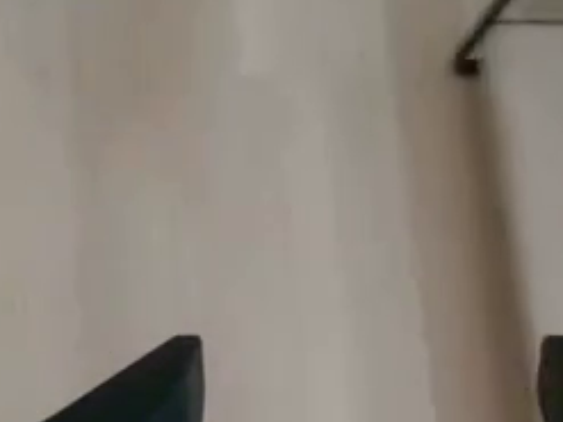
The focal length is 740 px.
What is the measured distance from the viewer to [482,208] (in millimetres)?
443

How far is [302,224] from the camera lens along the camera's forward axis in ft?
1.38

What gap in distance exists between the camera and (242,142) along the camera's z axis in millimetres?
427

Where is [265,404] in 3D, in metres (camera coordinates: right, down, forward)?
(-0.008, 0.104, 0.391)

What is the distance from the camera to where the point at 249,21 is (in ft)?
1.47

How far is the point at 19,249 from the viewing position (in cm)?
38.9

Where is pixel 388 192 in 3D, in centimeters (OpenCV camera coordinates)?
(6.3, -1.0, 43.5)

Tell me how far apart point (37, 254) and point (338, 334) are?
167 millimetres

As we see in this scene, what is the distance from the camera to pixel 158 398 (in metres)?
0.08

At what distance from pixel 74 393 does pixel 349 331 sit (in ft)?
0.49

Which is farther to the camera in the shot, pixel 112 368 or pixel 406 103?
pixel 406 103

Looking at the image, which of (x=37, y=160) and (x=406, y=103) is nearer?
(x=37, y=160)

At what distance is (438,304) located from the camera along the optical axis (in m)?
0.42

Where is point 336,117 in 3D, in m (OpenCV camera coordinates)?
(0.032, -0.055, 0.441)

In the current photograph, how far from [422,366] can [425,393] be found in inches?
0.60

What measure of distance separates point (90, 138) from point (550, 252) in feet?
0.84

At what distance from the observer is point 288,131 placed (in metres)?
0.43

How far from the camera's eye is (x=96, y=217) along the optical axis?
1.314ft

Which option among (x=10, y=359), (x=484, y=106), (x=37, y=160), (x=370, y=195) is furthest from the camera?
(x=484, y=106)

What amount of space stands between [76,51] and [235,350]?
0.622 feet

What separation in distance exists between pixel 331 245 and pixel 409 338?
68 mm

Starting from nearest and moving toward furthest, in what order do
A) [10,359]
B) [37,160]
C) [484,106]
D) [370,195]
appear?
[10,359] < [37,160] < [370,195] < [484,106]

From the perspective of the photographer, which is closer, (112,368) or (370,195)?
(112,368)
